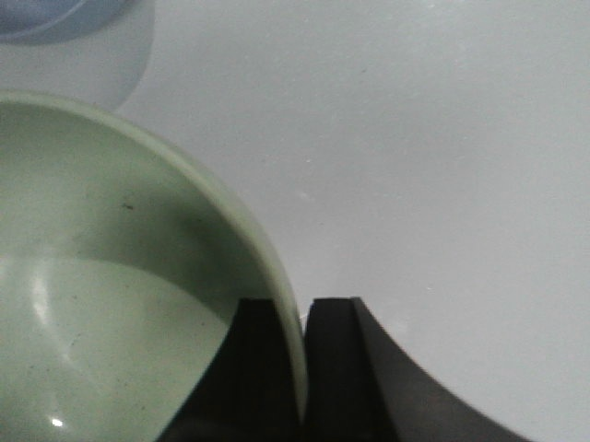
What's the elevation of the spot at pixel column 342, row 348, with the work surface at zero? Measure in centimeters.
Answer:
16.9 cm
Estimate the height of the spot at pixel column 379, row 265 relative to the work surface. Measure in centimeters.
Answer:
0.0 cm
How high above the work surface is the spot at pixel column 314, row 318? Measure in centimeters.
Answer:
15.9 cm
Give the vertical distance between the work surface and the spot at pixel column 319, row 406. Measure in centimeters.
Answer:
18.4 cm
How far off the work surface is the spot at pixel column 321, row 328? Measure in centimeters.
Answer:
16.2 cm
